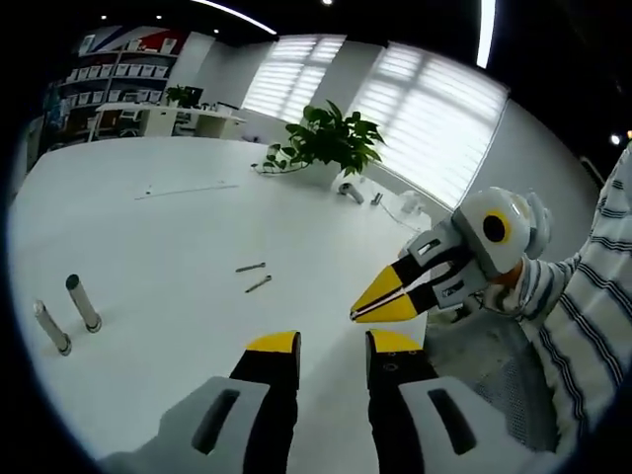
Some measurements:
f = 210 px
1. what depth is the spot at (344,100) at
Approximately 229.3 centimeters
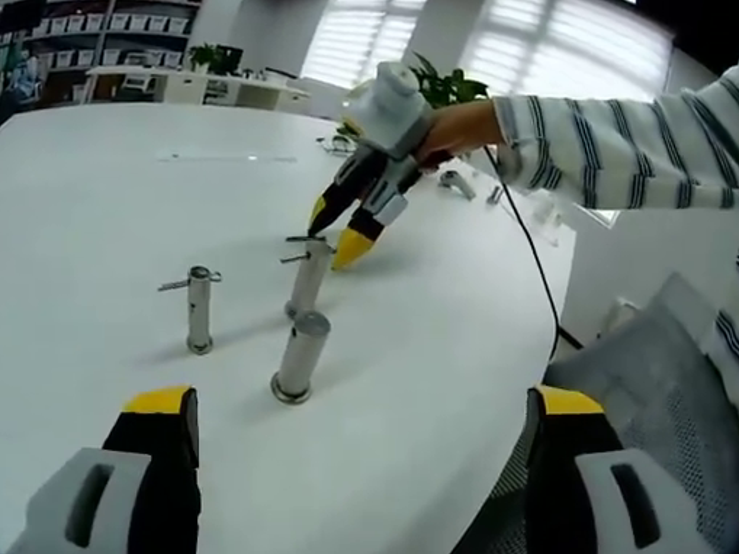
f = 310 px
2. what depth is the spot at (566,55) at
Approximately 156.7 centimeters
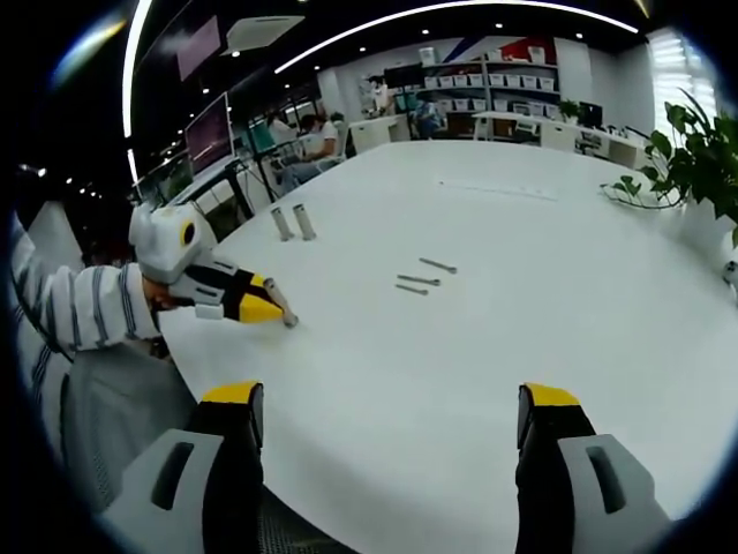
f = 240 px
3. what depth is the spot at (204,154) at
Approximately 61.8 centimeters
